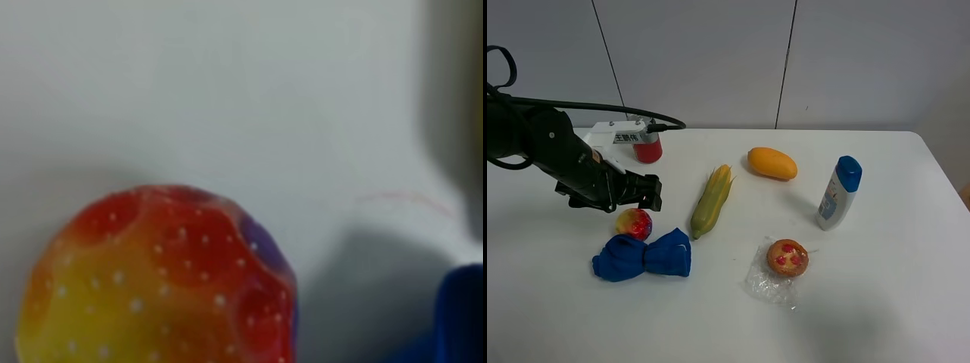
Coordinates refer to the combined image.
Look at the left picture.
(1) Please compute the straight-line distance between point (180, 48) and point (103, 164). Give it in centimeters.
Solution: Looks like 4 centimeters.
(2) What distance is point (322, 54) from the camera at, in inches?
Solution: About 8 inches from the camera.
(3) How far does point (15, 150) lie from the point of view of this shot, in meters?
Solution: Looks like 0.20 meters.
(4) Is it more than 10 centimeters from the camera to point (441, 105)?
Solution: Yes.
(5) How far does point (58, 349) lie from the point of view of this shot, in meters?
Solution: About 0.16 meters from the camera.
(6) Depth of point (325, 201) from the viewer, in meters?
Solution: Its depth is about 0.21 meters.
